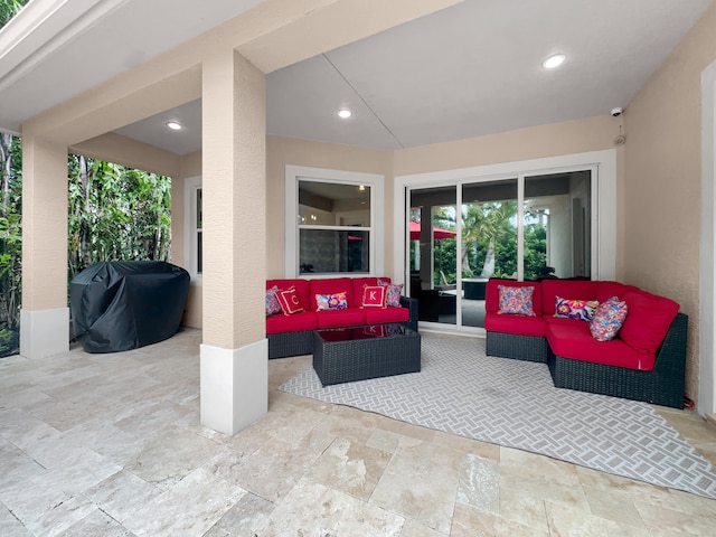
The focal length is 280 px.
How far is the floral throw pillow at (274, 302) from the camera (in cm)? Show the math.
Endpoints: (270, 287), (274, 314)
True size: about 34.3 cm
Apparent size = sqrt((274 - 270)^2 + (314 - 287)^2) = 27 px
Depth = focal length * true size / apparent size = 280 * 34.3 / 27 = 355.7 cm
